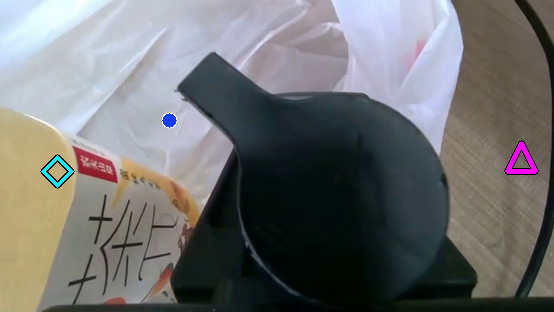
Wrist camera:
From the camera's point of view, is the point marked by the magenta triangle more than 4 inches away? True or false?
true
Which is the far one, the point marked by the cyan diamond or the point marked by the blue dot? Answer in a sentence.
Between the point marked by the cyan diamond and the point marked by the blue dot, the object deeper in the scene is the point marked by the blue dot.
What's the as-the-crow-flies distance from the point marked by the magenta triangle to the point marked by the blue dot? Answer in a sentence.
The distance of the point marked by the magenta triangle from the point marked by the blue dot is about 9.8 inches.
